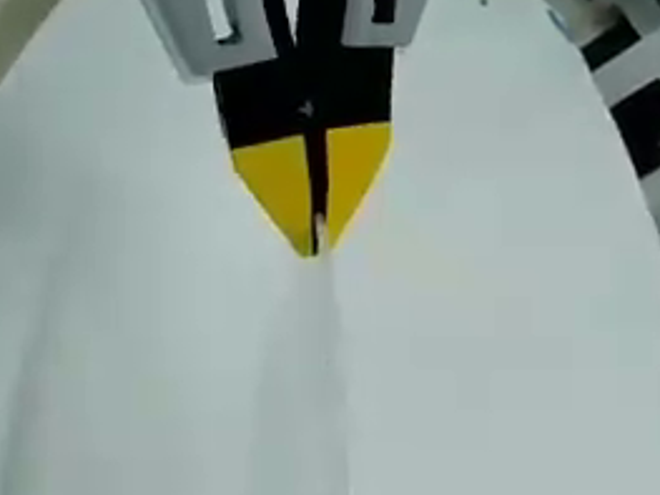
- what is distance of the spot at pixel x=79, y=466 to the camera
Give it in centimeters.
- approx. 21.9 centimeters
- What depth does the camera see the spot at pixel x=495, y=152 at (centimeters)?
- approx. 66.3 centimeters
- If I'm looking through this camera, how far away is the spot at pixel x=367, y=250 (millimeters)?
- approx. 416 millimeters
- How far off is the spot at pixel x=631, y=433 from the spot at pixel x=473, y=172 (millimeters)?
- approx. 399 millimeters
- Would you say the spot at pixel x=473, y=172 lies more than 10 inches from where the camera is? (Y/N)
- Y
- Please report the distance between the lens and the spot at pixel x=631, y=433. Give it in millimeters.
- approx. 585 millimeters
